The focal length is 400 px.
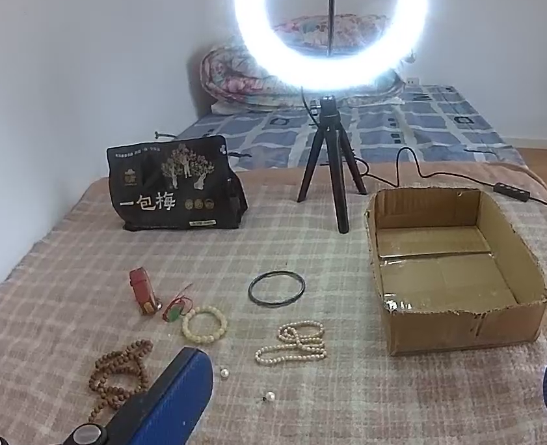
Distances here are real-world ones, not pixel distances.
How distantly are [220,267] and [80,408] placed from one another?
10.79 inches

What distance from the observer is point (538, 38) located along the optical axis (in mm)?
1426

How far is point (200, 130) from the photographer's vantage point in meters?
1.32

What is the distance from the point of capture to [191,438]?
0.32 m

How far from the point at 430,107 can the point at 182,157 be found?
1.02 metres

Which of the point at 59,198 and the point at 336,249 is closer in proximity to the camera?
the point at 336,249

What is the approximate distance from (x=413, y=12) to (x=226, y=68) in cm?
97.6

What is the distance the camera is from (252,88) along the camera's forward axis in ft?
4.50

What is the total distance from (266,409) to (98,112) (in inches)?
32.85

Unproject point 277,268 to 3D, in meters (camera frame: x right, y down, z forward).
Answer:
(0.005, 0.061, 0.536)

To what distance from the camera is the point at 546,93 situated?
1.54 m

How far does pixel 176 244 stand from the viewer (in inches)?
24.86

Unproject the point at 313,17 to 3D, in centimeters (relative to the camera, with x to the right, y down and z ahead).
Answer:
(10.6, -72.7, 129.6)

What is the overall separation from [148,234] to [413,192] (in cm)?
44.4

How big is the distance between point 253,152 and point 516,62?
4.612 ft

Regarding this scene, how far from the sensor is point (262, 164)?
36.22 inches

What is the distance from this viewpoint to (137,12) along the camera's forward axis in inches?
39.48

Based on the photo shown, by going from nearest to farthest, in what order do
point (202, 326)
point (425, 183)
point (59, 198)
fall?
point (202, 326) → point (425, 183) → point (59, 198)

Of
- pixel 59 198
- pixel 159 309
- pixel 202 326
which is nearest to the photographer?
pixel 202 326

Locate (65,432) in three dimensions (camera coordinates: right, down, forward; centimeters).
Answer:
(-23.5, 20.9, 33.9)

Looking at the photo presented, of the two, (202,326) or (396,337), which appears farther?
(202,326)

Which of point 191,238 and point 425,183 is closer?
point 191,238

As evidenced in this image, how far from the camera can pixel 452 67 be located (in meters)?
1.63
